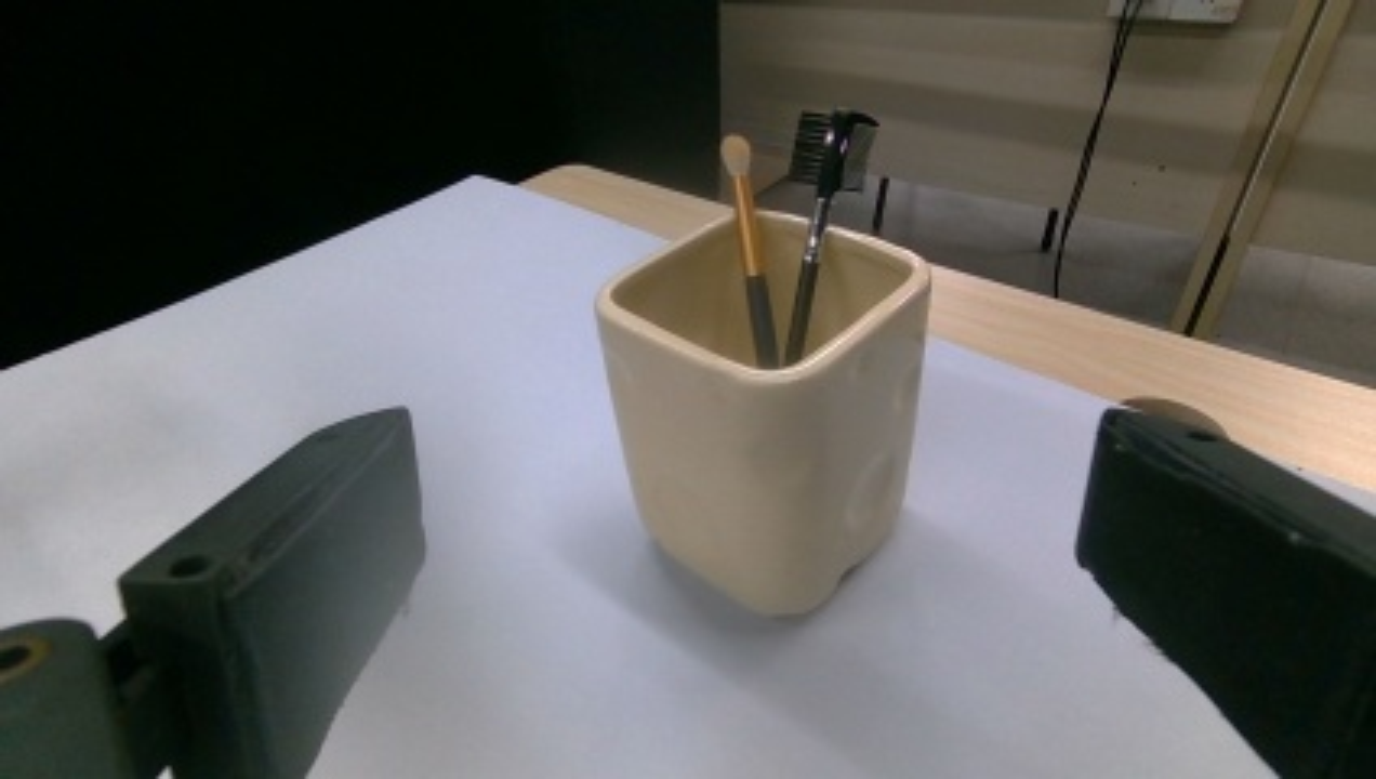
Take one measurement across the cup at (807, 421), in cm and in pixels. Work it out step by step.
True span ≈ 9.8 cm
Edge pixels: (612, 405), (913, 431)
Apparent span = √((913 − 612)² + (431 − 405)²) = 302 px
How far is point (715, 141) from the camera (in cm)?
137.3
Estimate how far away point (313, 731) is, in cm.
6.8
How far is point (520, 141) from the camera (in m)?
1.01
